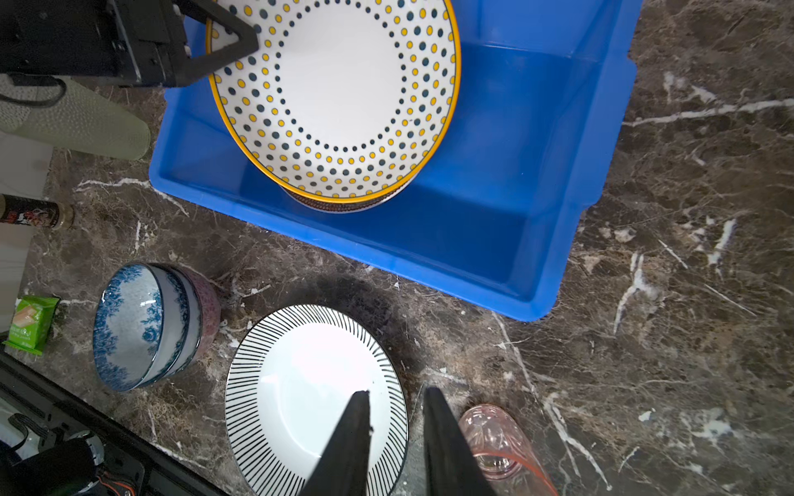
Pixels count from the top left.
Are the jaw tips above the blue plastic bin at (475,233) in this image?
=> Nope.
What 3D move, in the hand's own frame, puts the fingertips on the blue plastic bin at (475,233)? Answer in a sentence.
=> Move the gripper 81mm right, 26mm down and 189mm forward.
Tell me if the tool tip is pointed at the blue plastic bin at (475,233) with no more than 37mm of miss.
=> nope
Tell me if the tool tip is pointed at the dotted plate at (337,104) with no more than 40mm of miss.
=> nope
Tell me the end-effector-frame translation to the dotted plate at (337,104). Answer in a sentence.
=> In the tool frame, the offset from the fingertips to the dotted plate at (337,104) is 52mm left, 81mm up and 227mm forward.
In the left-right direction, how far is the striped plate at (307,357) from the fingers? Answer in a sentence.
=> It's 98mm left.
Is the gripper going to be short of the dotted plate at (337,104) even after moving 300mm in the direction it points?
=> nope
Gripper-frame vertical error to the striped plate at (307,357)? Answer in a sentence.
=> In the gripper's own frame, the vertical correction needed to align with the striped plate at (307,357) is 158mm down.
